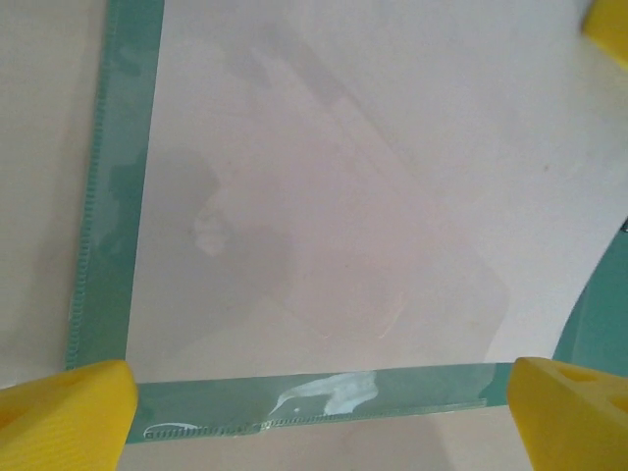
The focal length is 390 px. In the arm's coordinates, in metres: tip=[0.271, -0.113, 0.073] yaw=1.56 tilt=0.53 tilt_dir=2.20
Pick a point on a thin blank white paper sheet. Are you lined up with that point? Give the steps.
Thin blank white paper sheet: at (387, 182)
Spot straight below the gripper: (254, 308)
Gap right in the picture ≈ 0.058 m
Gap up in the picture ≈ 0.046 m
Picture right, in the arm's axes = (cos(yaw), sin(yaw)) = (cos(1.56), sin(1.56)) = (0.011, 1.000)
Picture up, in the arm's axes = (-sin(yaw), cos(yaw)) = (-1.000, 0.011)
Move = gap right * picture right + gap up * picture up = 0.058 * (0.011, 1.000) + 0.046 * (-1.000, 0.011) = (-0.045, 0.059) m
Target = tip + move = (0.271, -0.113) + (-0.045, 0.059) = (0.226, -0.054) m
Length of the move = sqrt((-0.045)^2 + 0.059^2) = 0.074 m
Lined up (within 0.02 m)? 0.074 >= 0.02, so no
